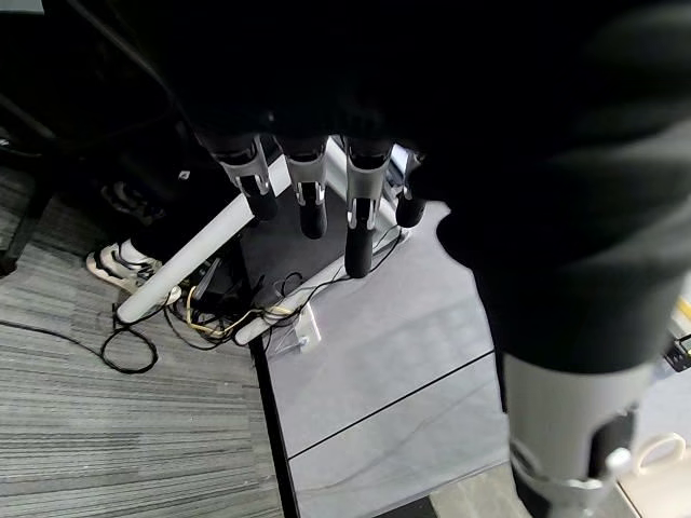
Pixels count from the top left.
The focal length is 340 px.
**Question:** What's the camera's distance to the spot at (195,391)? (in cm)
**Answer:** roughly 88 centimeters

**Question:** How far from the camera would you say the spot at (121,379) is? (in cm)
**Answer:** roughly 75 centimeters

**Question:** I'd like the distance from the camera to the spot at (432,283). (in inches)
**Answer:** roughly 36 inches

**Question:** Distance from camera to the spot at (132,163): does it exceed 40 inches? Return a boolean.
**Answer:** false

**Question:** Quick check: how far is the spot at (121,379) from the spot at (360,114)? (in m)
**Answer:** roughly 0.89 meters

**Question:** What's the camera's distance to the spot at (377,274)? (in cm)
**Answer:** roughly 100 centimeters

